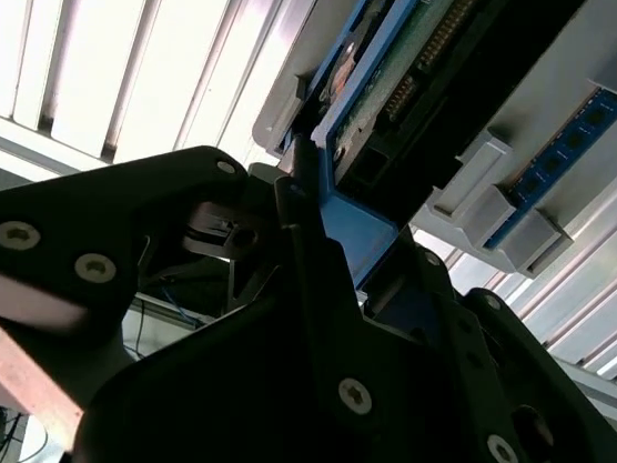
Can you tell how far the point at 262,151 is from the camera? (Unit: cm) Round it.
27 centimetres.

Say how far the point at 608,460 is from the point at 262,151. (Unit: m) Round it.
0.22 metres.

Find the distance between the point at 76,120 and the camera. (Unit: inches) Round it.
10 inches.

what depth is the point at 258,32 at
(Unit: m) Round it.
0.23 metres.

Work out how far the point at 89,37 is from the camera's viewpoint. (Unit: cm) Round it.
24 centimetres.

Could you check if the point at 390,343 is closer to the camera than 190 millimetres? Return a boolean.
True

